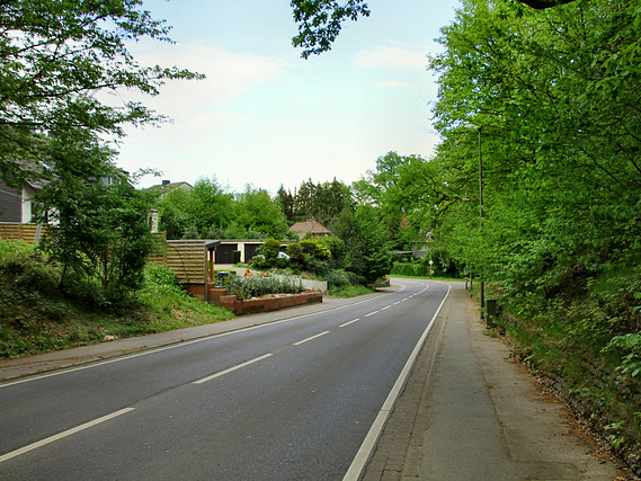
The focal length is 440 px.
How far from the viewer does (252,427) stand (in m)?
5.30

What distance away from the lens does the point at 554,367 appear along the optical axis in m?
7.41

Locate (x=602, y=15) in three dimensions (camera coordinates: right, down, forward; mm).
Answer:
(4739, -3790, 7347)

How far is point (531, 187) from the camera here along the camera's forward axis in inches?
234

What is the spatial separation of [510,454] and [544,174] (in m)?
3.12

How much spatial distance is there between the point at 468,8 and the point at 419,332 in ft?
40.0

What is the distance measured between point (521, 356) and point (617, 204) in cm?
656

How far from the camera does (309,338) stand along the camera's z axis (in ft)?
41.9

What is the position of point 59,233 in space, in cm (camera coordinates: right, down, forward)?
(-695, -18, 1156)

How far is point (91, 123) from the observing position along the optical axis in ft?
33.6

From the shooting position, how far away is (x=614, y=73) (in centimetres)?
451

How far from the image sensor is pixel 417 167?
70.2ft

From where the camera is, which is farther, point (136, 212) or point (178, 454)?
point (136, 212)

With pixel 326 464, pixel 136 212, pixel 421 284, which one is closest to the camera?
pixel 326 464

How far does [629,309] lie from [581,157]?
223 cm

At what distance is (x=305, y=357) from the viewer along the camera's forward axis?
32.2ft

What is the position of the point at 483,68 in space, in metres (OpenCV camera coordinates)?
(3.58, -3.77, 9.55)

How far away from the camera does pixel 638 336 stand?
393 cm

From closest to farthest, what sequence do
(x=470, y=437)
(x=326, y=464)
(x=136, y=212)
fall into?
(x=326, y=464), (x=470, y=437), (x=136, y=212)

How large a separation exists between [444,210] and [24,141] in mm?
17393

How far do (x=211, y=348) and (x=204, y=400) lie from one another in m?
4.65

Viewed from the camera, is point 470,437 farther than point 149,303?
No

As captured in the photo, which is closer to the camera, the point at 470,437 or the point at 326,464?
the point at 326,464
